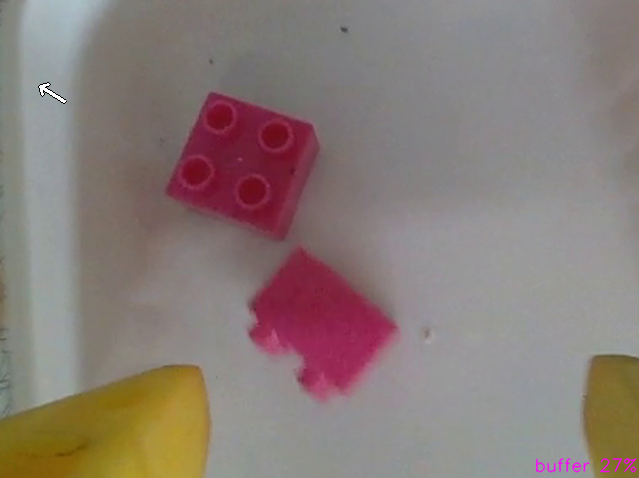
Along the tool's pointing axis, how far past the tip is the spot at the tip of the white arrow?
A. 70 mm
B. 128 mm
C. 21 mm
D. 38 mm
A.
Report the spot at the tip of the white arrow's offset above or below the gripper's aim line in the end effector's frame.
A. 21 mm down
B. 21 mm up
B.
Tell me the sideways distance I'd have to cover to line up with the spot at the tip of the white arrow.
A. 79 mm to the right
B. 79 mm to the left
B.
